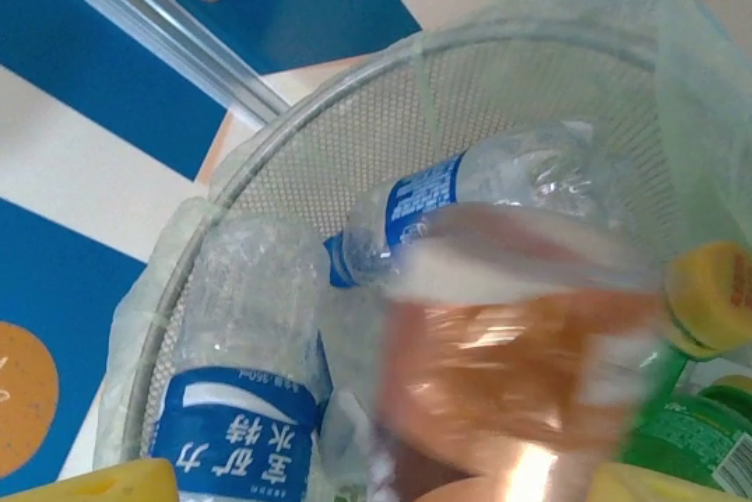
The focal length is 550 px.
Operator: Would a 9 cm slot accommodate the blue label @ (235,427) widthwise? (yes/no)
Robot: yes
